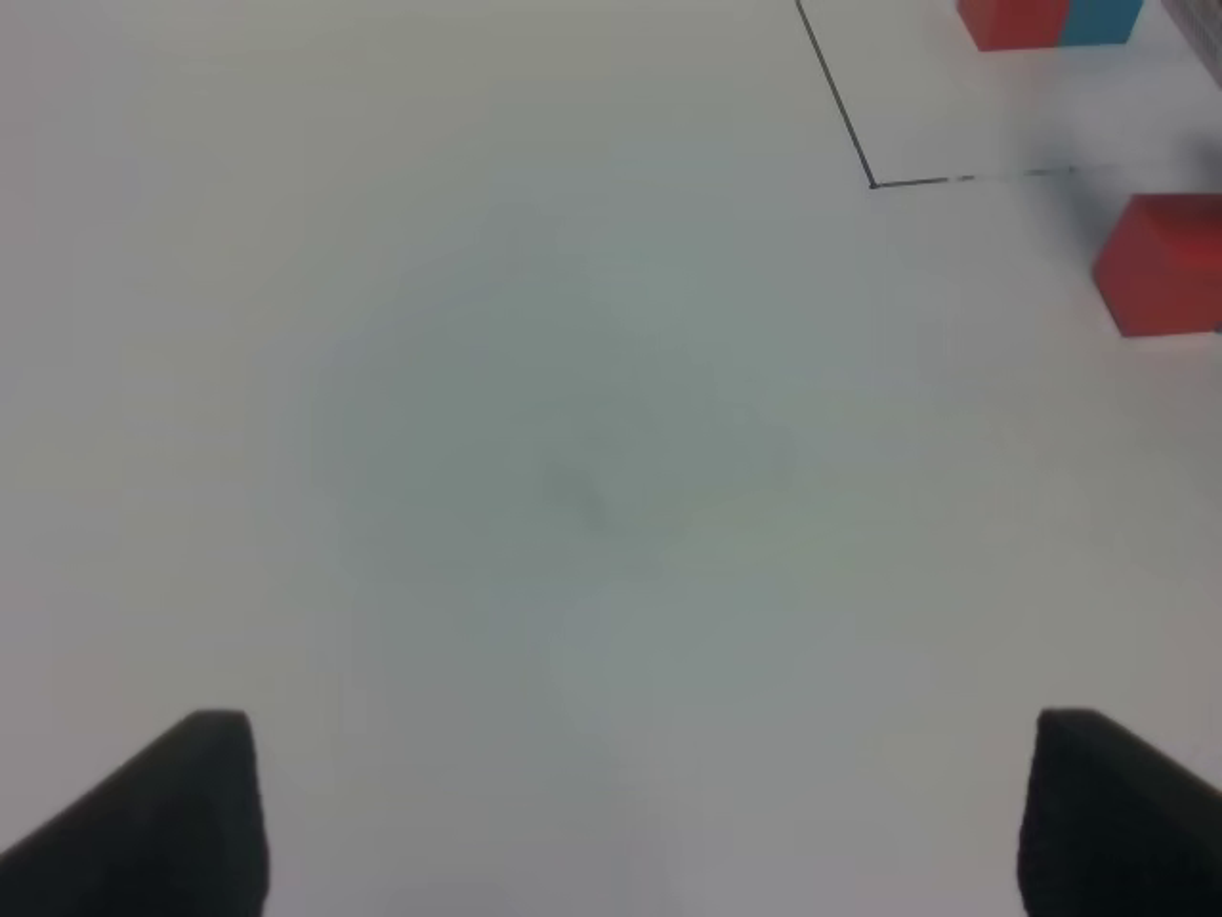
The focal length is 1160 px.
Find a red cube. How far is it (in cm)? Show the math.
Pixel: (1163, 266)
Edges: (1157, 195), (1157, 335)
Apparent size = 335 - 195 = 140 px
Actual size ≈ 5.6 cm
Distance = focal length · actual size / apparent size = 1160 · 5.6 / 140 = 46.4 cm
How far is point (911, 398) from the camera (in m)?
0.457
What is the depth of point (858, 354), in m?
0.472
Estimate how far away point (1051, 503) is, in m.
0.427
